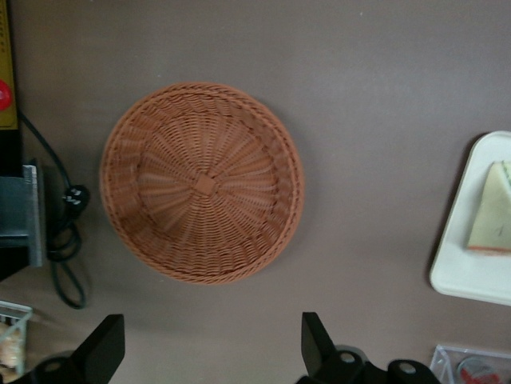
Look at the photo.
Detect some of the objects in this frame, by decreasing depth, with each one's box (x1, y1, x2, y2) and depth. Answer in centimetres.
- clear plastic container: [430, 345, 511, 384], 52.8 cm
- white wire basket: [0, 301, 33, 376], 51.1 cm
- white tray: [430, 131, 511, 306], 49.8 cm
- brown wicker basket: [101, 82, 304, 284], 47.9 cm

